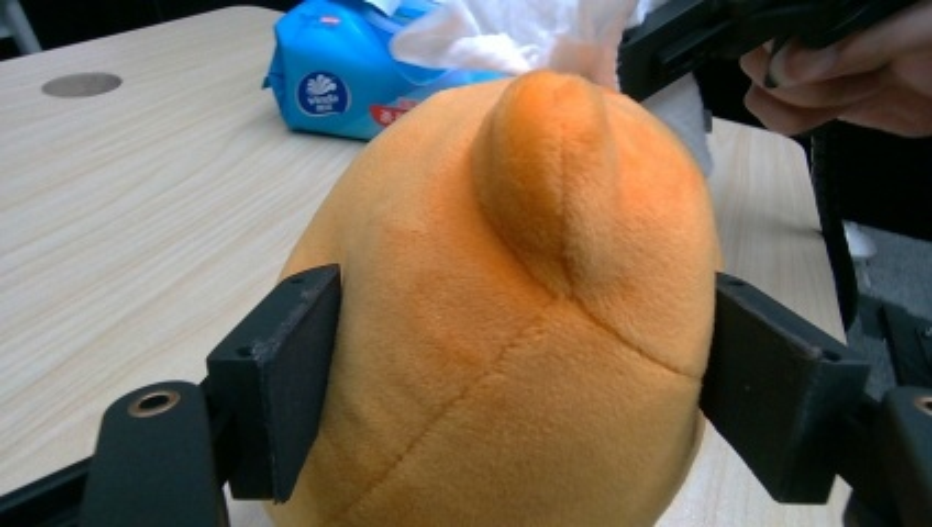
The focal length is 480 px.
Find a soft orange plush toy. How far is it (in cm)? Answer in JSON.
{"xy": [513, 225], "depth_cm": 6.7}
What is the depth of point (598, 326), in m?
0.07
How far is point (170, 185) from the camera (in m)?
0.27
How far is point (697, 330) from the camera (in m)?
0.07
